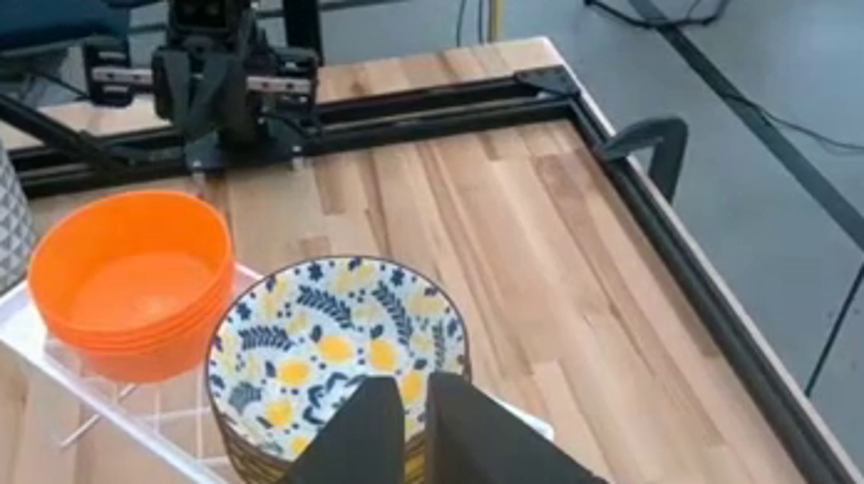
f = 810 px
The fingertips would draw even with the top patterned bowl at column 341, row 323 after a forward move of 0.298 meters.
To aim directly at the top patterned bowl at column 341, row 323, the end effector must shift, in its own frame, down.
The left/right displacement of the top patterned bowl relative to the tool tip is 0.009 meters to the left.
